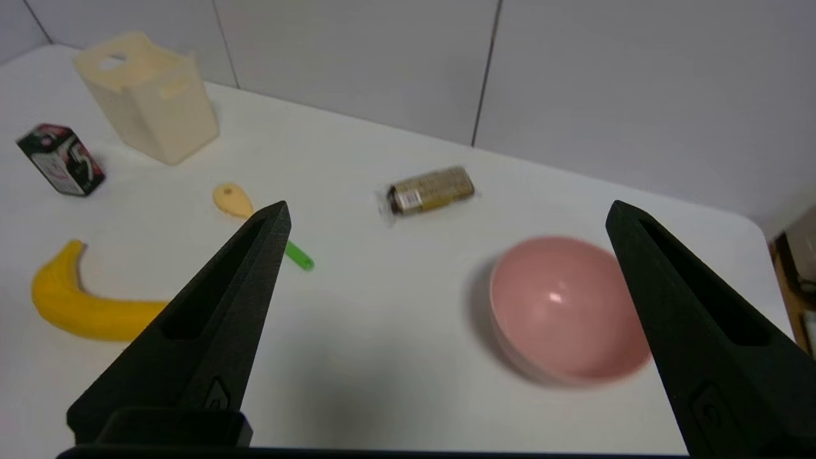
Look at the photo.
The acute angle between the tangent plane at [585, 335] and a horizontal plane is 15 degrees.
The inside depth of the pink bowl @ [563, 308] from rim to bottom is 5.8 centimeters.
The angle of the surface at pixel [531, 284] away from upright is 38 degrees.
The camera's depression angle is 49 degrees.
